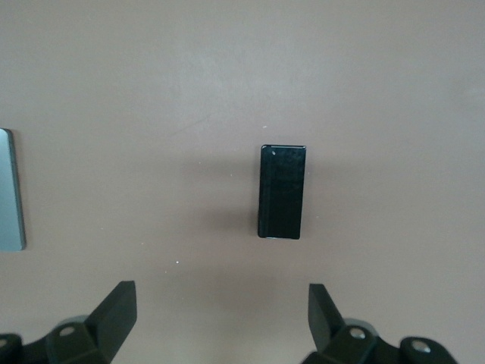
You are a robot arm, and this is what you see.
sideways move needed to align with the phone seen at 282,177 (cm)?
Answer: right 7.5
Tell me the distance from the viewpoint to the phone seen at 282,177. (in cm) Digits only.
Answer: 47.7
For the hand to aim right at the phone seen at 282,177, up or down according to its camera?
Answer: up
